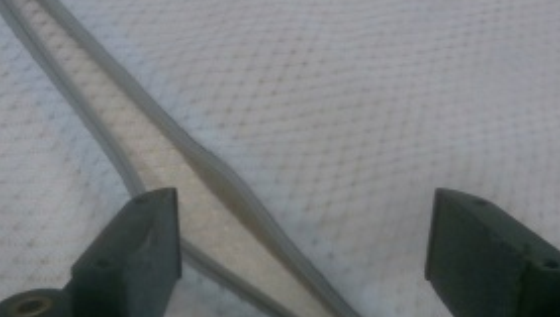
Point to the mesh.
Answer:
(445,77)

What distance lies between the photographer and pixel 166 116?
0.16 metres

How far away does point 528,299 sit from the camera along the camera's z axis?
0.07 m

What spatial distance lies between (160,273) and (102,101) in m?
0.09

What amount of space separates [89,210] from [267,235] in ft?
0.19

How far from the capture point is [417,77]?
7.43 inches

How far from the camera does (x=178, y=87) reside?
16.6 cm

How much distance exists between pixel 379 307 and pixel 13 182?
0.12 metres

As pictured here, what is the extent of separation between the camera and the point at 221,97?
167 millimetres

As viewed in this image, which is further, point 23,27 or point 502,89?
point 502,89

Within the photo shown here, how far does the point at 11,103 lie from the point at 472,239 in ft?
0.49

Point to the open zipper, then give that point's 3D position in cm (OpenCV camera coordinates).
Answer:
[241, 215], at (-1.3, 1.9, 14.6)

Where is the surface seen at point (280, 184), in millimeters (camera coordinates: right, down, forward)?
(0, 9, 153)

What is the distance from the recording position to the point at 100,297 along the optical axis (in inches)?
2.56

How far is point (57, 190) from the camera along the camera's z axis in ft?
0.45

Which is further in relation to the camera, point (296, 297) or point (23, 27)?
point (23, 27)

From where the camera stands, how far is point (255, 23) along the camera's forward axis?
18.8 cm

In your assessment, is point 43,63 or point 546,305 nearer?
point 546,305

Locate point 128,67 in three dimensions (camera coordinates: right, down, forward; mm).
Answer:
(-57, -34, 167)
